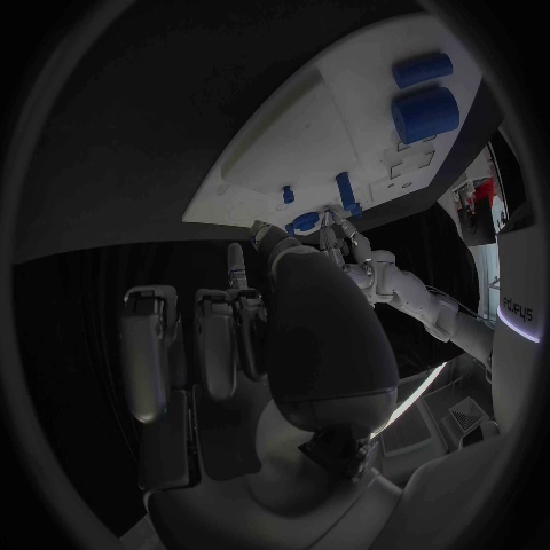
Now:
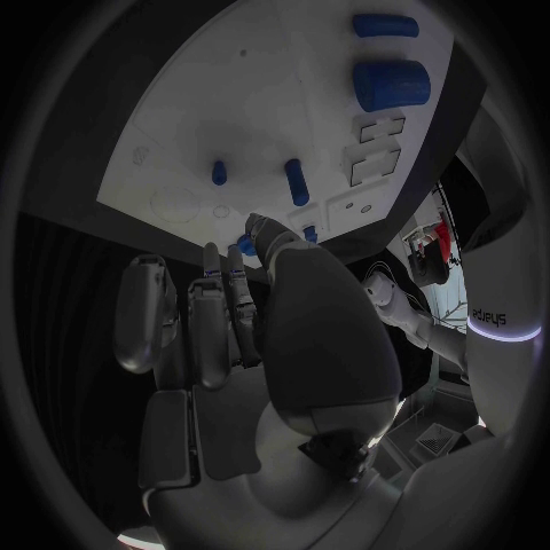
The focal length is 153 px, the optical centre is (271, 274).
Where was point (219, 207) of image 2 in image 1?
[281, 204]
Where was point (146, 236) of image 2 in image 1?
[219, 231]
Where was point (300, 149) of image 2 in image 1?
[348, 165]
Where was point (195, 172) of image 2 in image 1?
[268, 194]
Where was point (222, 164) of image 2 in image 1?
[289, 187]
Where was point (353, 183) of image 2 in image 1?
[393, 177]
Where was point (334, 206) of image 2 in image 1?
[376, 187]
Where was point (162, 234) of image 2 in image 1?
[232, 227]
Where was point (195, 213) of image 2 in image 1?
[262, 211]
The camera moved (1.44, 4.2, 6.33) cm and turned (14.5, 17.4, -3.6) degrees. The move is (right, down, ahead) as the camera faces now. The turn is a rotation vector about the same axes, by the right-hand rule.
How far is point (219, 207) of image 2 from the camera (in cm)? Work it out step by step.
In image 1: (281, 204)
Lens distortion: too large to triangulate
Depth: about 19.3 cm
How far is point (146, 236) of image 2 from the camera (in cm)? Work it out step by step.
In image 1: (219, 231)
Lens distortion: too large to triangulate
Depth: about 19.7 cm
